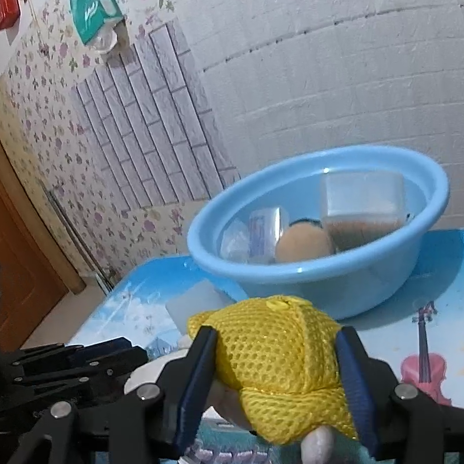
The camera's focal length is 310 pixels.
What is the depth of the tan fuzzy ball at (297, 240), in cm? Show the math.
Actual span ≈ 3.9 cm
Edge pixels: (276, 243), (330, 236)
Span in the image = sqrt((330 - 276)^2 + (243 - 236)^2) = 54 px
Distance = focal length * actual span / span in the image = 310 * 3.9 / 54 = 22.4 cm
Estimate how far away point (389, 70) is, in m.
0.574
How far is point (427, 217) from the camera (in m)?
0.191
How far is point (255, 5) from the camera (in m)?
0.563
